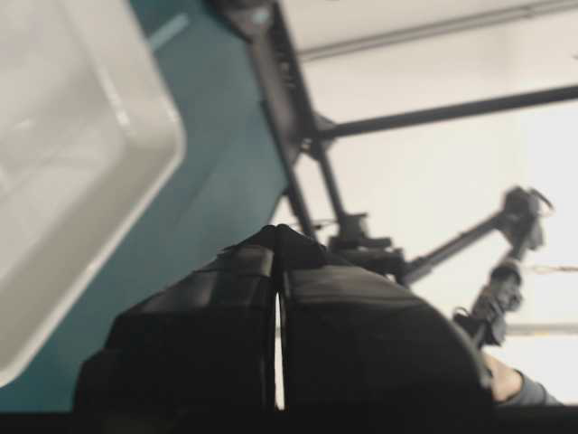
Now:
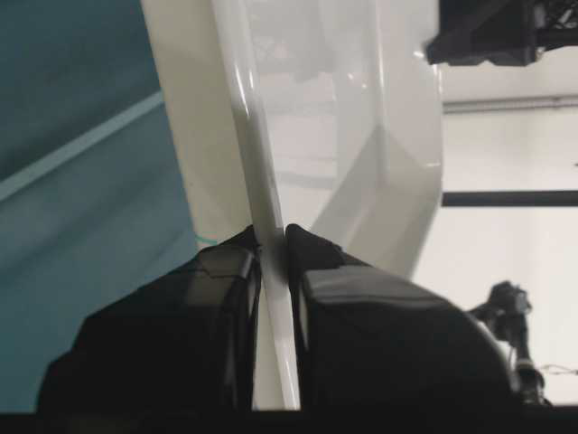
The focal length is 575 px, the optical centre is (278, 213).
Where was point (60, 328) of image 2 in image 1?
[130, 260]
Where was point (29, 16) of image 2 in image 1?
out of view
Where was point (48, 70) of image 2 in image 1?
out of view
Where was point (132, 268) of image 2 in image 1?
[182, 200]
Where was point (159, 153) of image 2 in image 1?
[189, 82]
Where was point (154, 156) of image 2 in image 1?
[186, 86]
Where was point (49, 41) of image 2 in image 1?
out of view
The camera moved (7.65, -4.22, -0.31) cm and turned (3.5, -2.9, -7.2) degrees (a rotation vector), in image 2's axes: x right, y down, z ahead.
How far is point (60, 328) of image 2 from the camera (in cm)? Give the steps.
Match in image 1: (130, 260)
Lens distortion: small
Corrected for the turn = (130, 260) rotated by (-3.5, 2.9, 7.2) degrees = (153, 278)
Disparity in x = 153 - 60 = 93 px
Pixels from centre = 153 - 278 = -125 px
Depth = (focal length * move right - pixels from centre * move ahead) / disparity = (575 * 7.65 - (-125) * (-0.31)) / 93 = (4398.75 - 38.75) / 93 = 4360 / 93 = 46.9 cm
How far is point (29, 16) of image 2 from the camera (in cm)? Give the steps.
Match in image 1: out of view, so can't triangulate
Depth by eye ~ 43.3 cm
